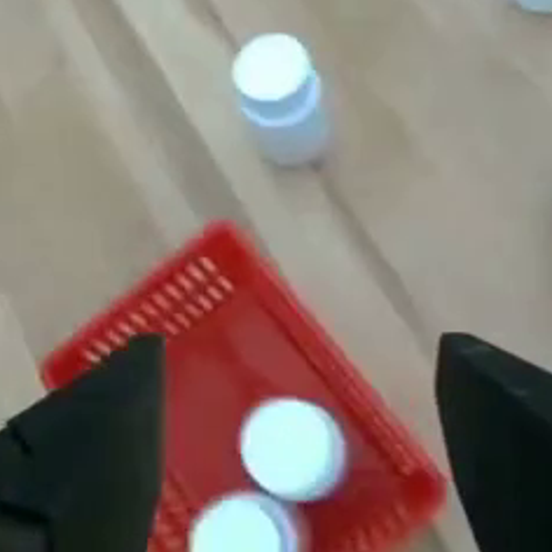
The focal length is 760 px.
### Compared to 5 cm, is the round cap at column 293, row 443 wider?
No

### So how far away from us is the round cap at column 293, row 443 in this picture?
Approx. 29.2 cm

